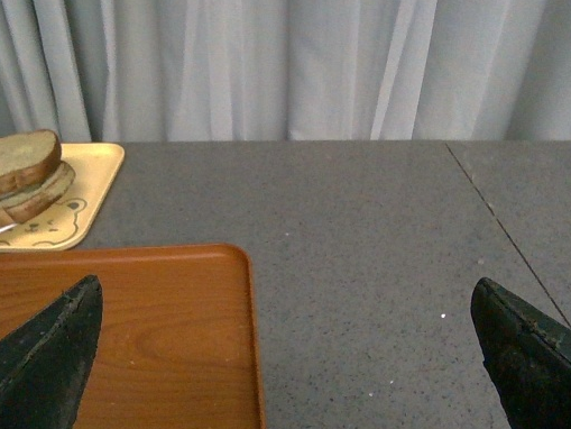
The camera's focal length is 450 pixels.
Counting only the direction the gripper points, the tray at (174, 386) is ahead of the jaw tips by 144 mm.
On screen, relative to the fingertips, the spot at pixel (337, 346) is lower.
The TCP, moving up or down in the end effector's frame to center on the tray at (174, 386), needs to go 232 mm down.
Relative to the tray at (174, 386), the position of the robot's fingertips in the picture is higher.
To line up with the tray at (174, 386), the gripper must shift left.
